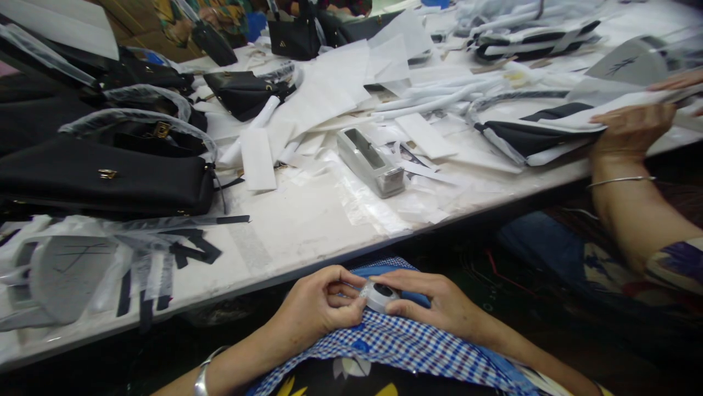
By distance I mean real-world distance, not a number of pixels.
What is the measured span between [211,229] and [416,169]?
0.529 meters

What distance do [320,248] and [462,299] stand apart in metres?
0.241

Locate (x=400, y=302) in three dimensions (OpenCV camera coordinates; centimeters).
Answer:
(6.2, 16.0, 19.8)

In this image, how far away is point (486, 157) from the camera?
40.7cm

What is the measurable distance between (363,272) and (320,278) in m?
0.205

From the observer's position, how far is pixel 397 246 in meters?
0.942

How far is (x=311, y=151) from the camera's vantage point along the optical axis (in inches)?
18.33

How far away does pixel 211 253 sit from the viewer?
0.372 meters

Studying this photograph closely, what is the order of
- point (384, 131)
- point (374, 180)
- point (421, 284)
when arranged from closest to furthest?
point (421, 284), point (374, 180), point (384, 131)

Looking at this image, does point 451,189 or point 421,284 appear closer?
point 421,284

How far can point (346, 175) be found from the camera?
0.429 m

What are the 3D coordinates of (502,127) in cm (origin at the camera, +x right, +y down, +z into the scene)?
(35.3, -21.4, 38.6)

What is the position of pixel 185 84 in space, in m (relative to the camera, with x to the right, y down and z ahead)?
(-0.701, -0.654, 0.736)

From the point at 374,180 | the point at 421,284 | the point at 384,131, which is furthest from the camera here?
the point at 384,131

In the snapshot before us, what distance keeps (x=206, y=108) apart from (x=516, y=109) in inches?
39.07

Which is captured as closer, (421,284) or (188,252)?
(421,284)

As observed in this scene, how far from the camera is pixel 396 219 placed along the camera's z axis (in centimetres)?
34.8

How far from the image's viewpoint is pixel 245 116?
52.4 cm

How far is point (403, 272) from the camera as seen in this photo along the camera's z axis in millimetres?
244

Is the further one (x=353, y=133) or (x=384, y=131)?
(x=384, y=131)

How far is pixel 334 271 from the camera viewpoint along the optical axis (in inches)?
8.83

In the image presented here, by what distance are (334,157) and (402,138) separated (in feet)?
0.633

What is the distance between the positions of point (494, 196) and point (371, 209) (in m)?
0.261
